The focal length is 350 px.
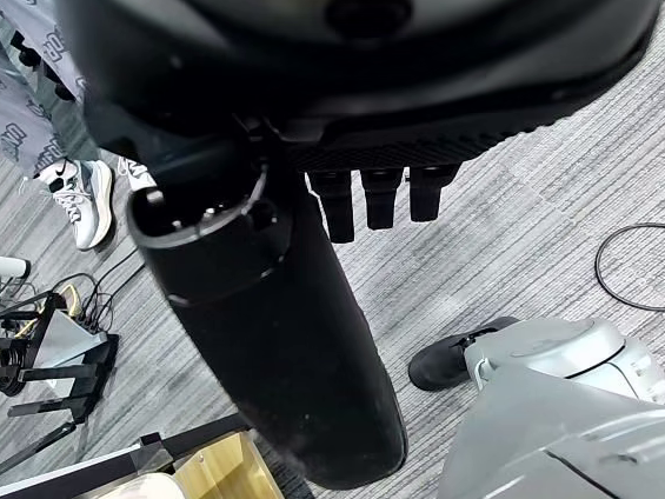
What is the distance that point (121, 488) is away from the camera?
36.7 cm

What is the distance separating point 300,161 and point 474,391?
0.583m

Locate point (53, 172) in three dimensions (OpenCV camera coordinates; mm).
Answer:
(-663, -183, 845)

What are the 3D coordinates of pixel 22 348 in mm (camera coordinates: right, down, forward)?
(-794, 255, 901)

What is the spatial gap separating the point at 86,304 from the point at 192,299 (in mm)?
1019

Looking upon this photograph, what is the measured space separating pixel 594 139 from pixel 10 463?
57.98 inches

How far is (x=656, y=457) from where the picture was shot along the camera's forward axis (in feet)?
0.330

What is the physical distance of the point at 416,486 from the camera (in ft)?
1.810

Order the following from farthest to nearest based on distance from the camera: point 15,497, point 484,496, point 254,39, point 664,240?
1. point 664,240
2. point 15,497
3. point 484,496
4. point 254,39

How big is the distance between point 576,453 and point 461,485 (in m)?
0.045

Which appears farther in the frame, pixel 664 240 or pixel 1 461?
pixel 1 461

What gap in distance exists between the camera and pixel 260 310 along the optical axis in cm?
6.8

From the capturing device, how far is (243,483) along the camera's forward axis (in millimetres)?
540

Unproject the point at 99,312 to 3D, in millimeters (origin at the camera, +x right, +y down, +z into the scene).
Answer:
(-570, 153, 864)

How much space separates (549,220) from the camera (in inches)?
21.94

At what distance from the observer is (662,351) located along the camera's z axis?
1.549ft

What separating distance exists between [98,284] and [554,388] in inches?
39.10

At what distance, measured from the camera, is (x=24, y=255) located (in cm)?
103.2

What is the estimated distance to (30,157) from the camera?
2.728 feet

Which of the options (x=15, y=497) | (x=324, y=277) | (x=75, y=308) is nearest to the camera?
(x=324, y=277)

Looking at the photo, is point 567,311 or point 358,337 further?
point 567,311

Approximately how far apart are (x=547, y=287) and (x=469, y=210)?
0.172 meters

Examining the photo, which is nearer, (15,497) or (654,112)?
(15,497)
